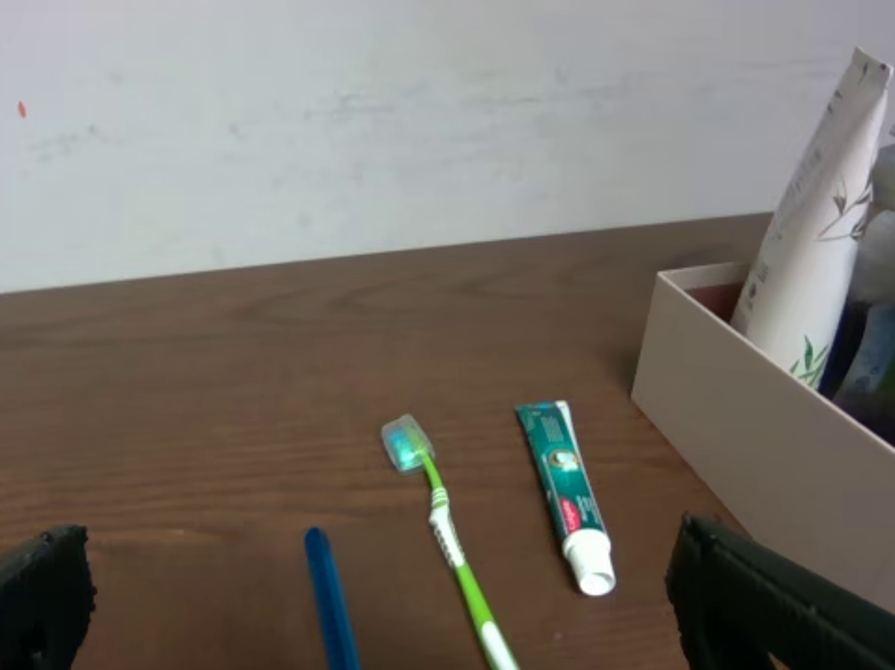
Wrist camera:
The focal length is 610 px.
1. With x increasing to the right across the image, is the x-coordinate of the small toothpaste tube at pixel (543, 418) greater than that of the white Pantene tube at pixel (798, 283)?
No
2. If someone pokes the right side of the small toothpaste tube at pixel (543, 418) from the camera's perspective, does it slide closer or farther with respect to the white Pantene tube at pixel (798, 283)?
Farther
